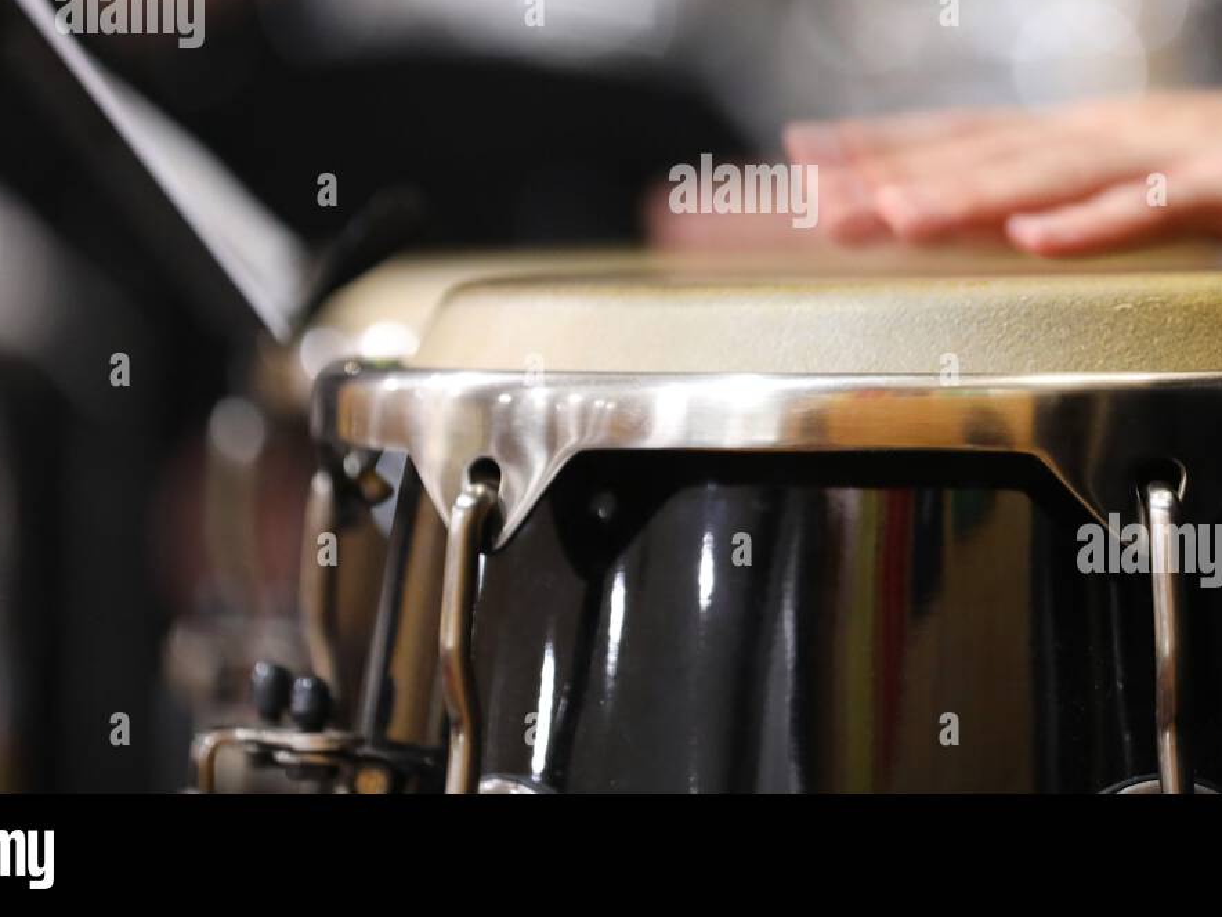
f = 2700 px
Question: Estimate how far from the lens the drum lug at (x=463, y=624) is.
Answer: 68.7 centimetres

Question: What's the camera depth reading for the black drum shell at (x=1013, y=628)?
Answer: 66.9 centimetres

Question: Camera-to-pixel (x=563, y=707) range?
Answer: 69.4 centimetres

Question: Give the depth of pixel (x=1150, y=204) relative to the camera.
Answer: 75.4 centimetres

Question: What distance is pixel (x=968, y=473) from the camera at?
Answer: 67.2 centimetres

Question: Is it more than 37 centimetres from the camera to pixel (x=691, y=577)? Yes or no?
Answer: yes

